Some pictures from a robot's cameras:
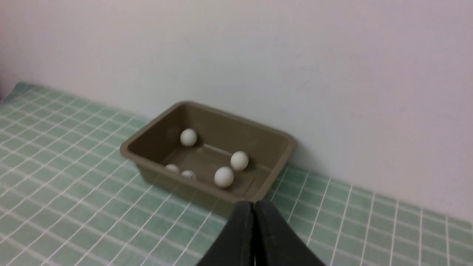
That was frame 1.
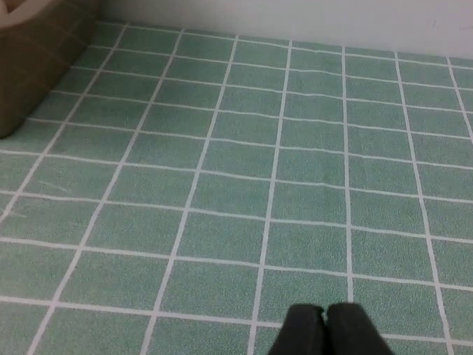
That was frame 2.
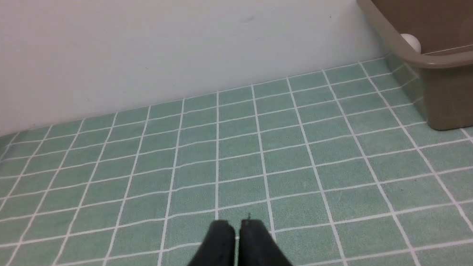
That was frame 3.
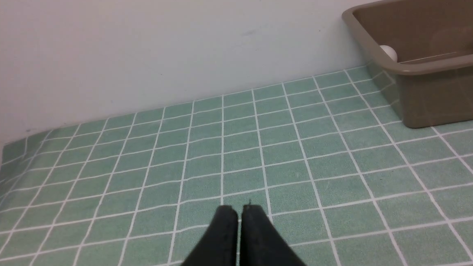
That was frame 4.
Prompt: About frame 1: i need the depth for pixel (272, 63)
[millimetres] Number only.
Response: 581

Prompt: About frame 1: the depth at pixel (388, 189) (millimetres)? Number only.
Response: 636

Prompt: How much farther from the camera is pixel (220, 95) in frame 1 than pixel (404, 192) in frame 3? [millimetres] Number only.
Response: 303

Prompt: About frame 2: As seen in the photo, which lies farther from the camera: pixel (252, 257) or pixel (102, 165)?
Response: pixel (102, 165)

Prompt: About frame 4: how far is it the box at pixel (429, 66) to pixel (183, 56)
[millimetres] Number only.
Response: 342

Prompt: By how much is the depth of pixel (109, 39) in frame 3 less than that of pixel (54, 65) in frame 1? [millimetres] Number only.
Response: 280

